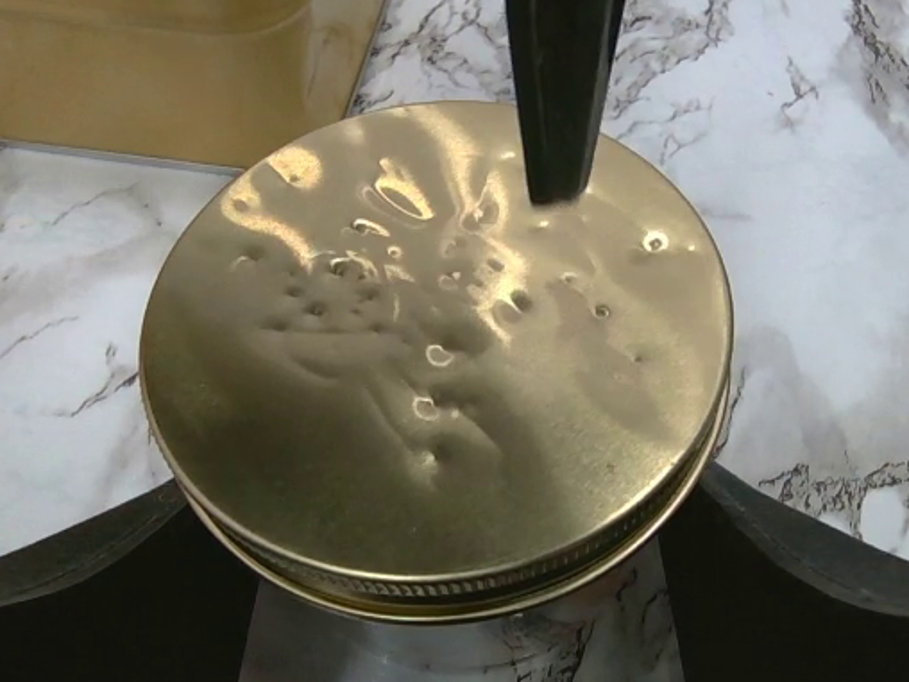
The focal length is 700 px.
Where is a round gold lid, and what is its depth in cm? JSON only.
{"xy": [432, 392], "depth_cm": 8.9}
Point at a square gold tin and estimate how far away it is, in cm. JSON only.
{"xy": [47, 52], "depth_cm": 16.9}
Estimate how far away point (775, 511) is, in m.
0.100
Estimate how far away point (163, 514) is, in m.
0.099
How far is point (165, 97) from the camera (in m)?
0.177
